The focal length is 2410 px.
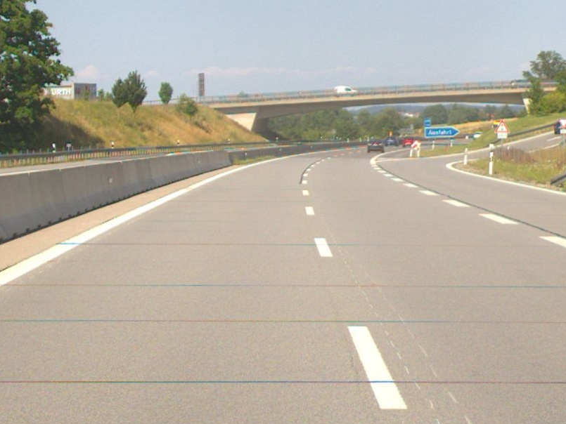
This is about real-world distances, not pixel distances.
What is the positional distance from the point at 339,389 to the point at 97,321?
5.48 meters

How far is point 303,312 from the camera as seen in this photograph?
20815mm

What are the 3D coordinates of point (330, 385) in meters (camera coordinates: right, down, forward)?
(0.29, 1.06, 14.82)

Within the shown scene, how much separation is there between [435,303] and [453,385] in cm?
714

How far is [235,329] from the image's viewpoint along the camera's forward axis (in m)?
19.0

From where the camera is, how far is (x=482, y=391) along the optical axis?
14530 mm

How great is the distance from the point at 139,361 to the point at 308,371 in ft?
4.22

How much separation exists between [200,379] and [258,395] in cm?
101

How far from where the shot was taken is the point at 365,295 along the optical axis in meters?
23.2

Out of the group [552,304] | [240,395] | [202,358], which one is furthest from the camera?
[552,304]

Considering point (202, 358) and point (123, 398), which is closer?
point (123, 398)

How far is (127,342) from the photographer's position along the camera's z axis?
1778 cm

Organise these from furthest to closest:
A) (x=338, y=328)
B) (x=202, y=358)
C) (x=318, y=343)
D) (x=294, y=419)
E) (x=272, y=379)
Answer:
(x=338, y=328) → (x=318, y=343) → (x=202, y=358) → (x=272, y=379) → (x=294, y=419)

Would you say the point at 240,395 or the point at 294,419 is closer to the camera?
the point at 294,419

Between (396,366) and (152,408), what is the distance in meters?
2.86

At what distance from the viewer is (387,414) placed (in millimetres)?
13360

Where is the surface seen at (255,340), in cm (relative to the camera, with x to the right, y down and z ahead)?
(-21, 96, 1810)

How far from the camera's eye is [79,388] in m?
14.6

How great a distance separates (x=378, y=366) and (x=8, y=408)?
323 centimetres

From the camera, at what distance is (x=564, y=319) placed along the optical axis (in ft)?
66.4

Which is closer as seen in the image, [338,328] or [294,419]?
[294,419]

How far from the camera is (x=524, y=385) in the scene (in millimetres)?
14922

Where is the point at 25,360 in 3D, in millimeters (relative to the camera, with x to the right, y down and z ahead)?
(-1743, 1002, 16393)
